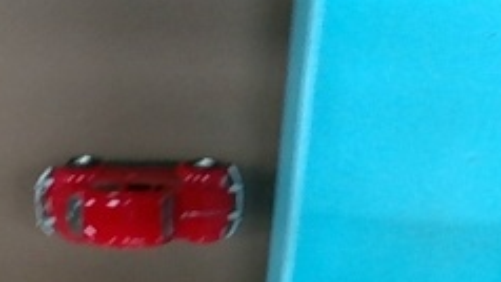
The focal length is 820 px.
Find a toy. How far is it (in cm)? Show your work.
Location: (99, 203)
Opposite edges: (34, 200), (242, 204)
Span in pixels = sqrt((242 - 34)^2 + (204 - 200)^2) = 208 px
Real span ≈ 11.7 cm
Depth = focal length * real span / span in pixels = 820 * 11.7 / 208 = 46.1 cm
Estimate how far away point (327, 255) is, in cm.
49.4
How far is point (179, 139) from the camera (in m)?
0.467
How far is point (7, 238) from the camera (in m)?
0.488
